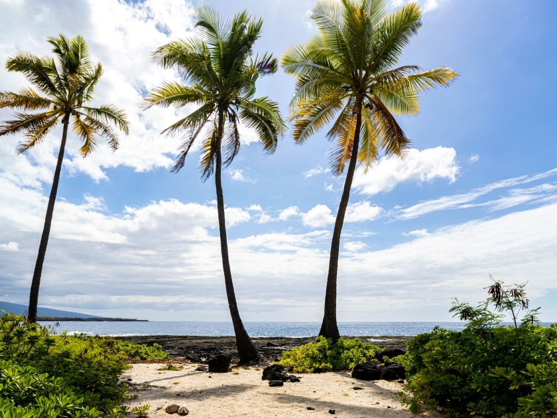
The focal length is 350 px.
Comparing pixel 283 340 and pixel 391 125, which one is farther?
pixel 283 340

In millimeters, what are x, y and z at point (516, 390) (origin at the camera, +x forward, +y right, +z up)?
(4203, 2901, -2207)

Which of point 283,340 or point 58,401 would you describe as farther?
point 283,340

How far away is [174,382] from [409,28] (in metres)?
13.8

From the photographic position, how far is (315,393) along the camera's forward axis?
6.86 meters

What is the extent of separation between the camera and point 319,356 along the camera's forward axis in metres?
10.3

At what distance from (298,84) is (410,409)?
461 inches

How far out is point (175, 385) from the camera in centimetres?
766

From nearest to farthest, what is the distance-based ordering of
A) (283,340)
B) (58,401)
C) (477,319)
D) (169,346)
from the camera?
1. (58,401)
2. (477,319)
3. (169,346)
4. (283,340)

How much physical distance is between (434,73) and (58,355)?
14277 millimetres

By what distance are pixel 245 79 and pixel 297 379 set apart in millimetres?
10892

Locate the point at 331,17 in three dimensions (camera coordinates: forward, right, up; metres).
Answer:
(13.55, 2.09, 7.50)

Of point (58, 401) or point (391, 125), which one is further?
point (391, 125)

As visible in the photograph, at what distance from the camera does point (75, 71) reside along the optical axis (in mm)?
16266

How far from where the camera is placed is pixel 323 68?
13.3 meters

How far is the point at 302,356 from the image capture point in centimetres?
1040

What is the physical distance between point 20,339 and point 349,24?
13.5 meters

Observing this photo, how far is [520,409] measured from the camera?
3.62 m

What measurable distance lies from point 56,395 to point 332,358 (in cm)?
870

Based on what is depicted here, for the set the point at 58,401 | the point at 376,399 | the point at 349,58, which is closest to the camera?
the point at 58,401

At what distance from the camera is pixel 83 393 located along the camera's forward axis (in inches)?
163

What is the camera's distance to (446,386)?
15.5ft

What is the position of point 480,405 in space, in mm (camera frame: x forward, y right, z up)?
(3945, 2307, -2239)
